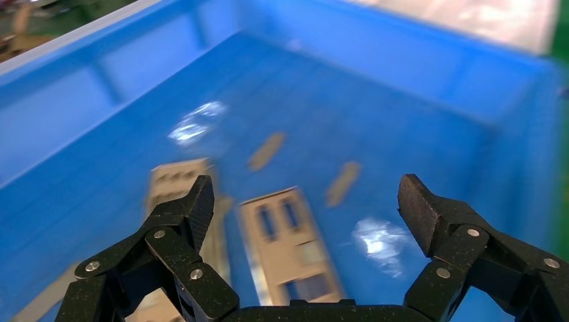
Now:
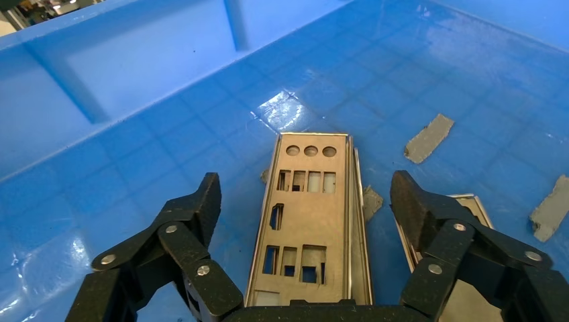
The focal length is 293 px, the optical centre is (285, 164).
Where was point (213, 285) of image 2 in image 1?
on the gripper
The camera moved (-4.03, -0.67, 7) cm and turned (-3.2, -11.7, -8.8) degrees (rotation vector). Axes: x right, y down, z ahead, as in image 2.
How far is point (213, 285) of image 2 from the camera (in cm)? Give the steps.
Same point in image 1: it moves with the camera, so can't triangulate
Estimated depth ≈ 8.4 cm
